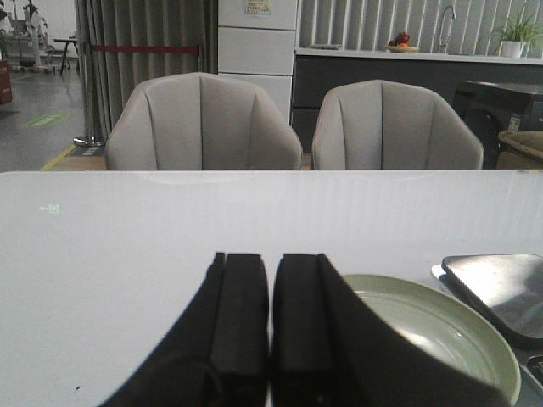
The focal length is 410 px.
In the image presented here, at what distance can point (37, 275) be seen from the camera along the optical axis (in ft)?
1.56

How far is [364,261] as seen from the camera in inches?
21.19

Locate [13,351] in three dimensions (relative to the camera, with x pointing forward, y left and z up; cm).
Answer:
(36.3, 22.5, -14.5)

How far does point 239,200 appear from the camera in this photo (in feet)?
2.36

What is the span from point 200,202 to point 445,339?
17.18 inches

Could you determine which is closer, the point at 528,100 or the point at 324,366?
the point at 324,366

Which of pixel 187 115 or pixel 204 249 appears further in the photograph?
pixel 187 115

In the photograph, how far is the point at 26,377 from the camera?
33.7 cm

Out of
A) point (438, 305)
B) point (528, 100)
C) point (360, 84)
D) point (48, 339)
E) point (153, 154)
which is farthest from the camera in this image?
point (528, 100)

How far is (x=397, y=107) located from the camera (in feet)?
3.99

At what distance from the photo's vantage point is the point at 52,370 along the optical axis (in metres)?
0.35

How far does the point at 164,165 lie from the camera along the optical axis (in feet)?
3.53

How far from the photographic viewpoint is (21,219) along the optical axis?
60.8cm

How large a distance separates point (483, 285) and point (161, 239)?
0.39 meters

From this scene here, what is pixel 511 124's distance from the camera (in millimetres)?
1853

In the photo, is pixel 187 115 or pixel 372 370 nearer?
pixel 372 370

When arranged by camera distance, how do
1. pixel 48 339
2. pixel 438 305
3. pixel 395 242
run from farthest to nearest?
pixel 395 242 → pixel 438 305 → pixel 48 339

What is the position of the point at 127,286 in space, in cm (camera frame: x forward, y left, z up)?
(46.3, 16.0, -11.3)

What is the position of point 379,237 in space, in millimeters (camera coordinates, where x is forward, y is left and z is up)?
(607, -156, -78)

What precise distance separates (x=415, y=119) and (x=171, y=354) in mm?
1228

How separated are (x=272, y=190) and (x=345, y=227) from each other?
0.18m

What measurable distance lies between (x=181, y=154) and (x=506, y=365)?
904 millimetres

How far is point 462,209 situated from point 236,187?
0.40 metres
